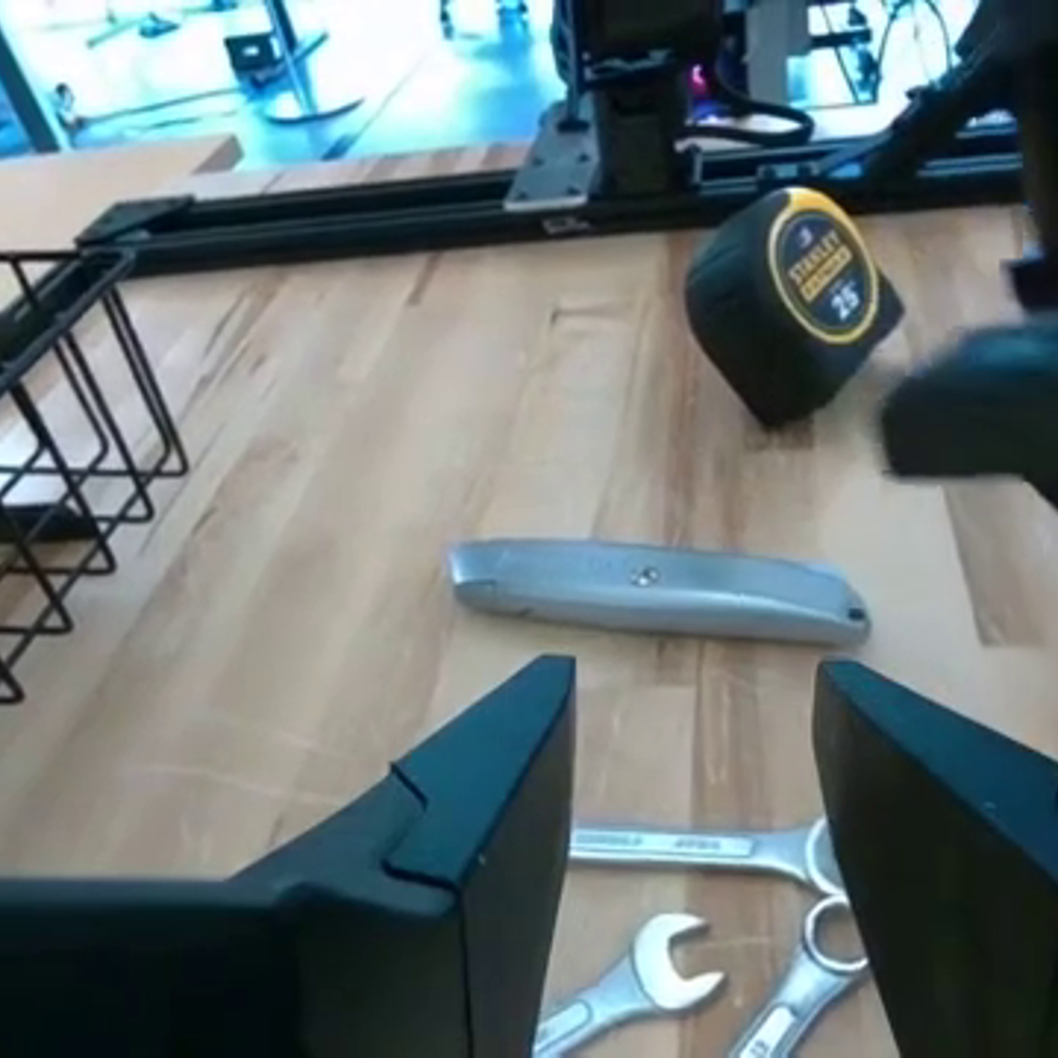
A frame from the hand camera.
[request] Any idea how wide the yellow-and-black tape measure located at (794, 301) is? (Unit: centimetres)
[reply] It's about 8.0 centimetres across.
[request] Along the viewing direction, how far away is the yellow-and-black tape measure located at (794, 301)? (Unit: centimetres)
[reply] That's 36.6 centimetres.
[request] Estimate depth: the grey utility knife located at (659, 592). (Unit: centimetres)
[reply] I'd estimate 31.6 centimetres.
